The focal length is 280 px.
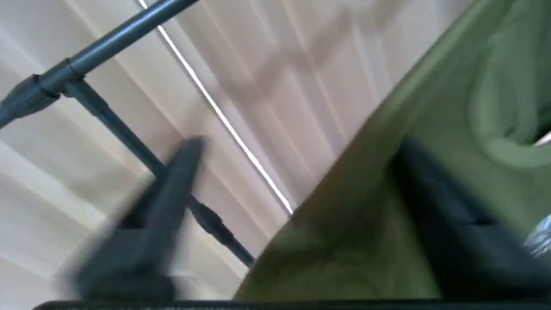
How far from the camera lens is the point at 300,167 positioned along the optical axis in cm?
72.3
